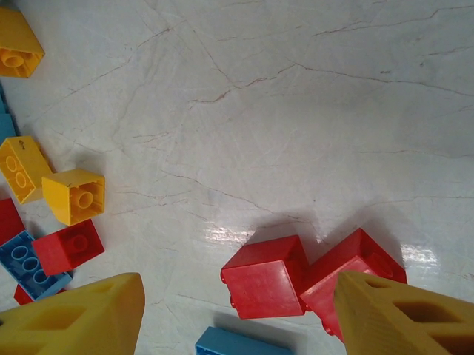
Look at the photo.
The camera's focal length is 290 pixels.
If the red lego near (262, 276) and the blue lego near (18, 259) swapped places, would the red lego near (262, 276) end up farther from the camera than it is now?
yes
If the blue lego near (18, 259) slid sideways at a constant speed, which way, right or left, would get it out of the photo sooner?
left
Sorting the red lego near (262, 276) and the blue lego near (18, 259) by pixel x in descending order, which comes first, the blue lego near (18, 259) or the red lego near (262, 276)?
the red lego
